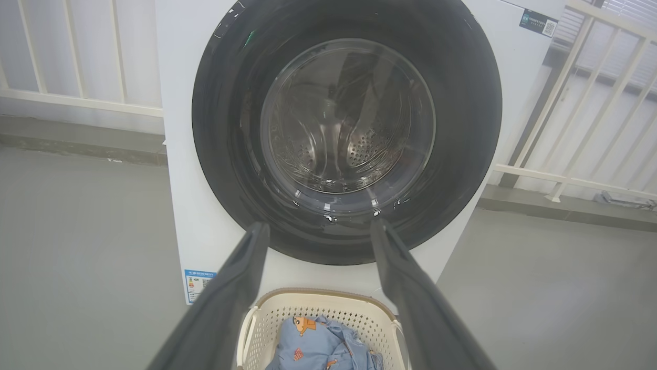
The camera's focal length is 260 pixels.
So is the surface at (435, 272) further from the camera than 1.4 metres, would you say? No.
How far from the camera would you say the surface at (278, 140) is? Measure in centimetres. 45 centimetres.
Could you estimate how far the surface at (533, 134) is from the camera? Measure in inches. 53 inches.
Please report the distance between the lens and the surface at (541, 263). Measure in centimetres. 102 centimetres.
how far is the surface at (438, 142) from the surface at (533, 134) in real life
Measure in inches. 51 inches.
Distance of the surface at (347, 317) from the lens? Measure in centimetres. 58 centimetres.
